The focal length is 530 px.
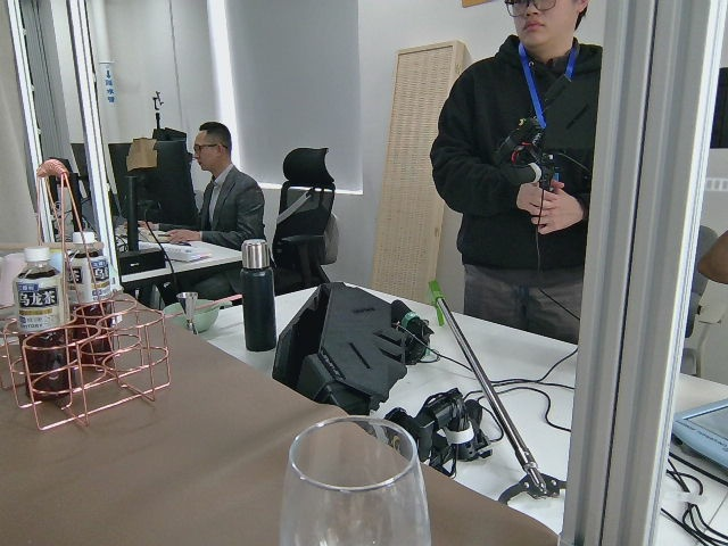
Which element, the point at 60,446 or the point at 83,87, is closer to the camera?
the point at 60,446

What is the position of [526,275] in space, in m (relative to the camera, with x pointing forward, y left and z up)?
(1.310, -0.400, -0.011)

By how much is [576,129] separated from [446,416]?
1.955 ft

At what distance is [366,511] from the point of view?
0.24 metres

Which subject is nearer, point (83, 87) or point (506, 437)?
point (506, 437)

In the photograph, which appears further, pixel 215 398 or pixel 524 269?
pixel 524 269

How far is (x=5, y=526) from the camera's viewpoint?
49.5cm

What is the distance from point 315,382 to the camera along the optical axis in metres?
0.76

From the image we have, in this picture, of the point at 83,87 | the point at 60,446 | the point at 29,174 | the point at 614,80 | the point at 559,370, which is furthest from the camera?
the point at 29,174

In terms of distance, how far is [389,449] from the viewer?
0.928 feet

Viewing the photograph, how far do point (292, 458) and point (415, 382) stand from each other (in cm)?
76.2

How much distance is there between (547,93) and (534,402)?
0.58 m

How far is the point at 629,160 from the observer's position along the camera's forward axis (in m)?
0.34

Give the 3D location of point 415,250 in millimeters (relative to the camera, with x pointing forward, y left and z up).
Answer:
(2758, -264, 107)

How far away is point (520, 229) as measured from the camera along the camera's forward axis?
4.190ft

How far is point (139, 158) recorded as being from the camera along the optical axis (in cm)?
205.9

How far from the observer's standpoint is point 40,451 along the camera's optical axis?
2.024 feet

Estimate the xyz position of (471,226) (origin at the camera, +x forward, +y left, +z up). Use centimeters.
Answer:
(137.0, -27.6, 11.6)

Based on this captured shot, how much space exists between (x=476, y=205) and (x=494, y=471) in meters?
0.68

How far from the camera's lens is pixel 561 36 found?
113.7 cm

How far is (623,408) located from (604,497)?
0.255 ft

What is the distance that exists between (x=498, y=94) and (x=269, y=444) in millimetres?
971

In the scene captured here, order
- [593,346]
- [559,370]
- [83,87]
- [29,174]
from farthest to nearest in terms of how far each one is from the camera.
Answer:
[29,174] > [83,87] > [559,370] > [593,346]
